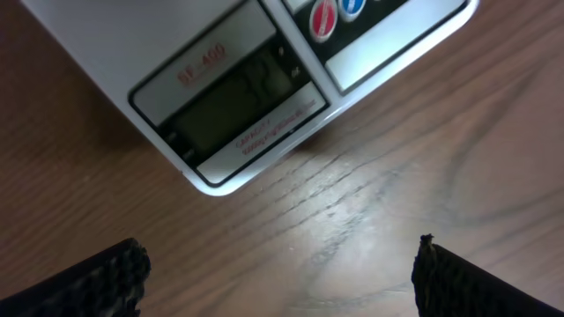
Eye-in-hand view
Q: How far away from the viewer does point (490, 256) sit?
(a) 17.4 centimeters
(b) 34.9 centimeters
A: a
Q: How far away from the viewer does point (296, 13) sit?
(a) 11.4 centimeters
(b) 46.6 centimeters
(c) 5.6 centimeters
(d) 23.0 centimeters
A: a
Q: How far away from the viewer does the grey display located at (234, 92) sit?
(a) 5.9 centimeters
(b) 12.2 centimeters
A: b
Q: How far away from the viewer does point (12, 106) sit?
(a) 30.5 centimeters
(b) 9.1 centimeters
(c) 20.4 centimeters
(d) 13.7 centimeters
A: d
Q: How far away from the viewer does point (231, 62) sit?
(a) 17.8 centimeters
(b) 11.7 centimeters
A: b
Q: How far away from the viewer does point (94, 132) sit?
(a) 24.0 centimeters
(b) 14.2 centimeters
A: b
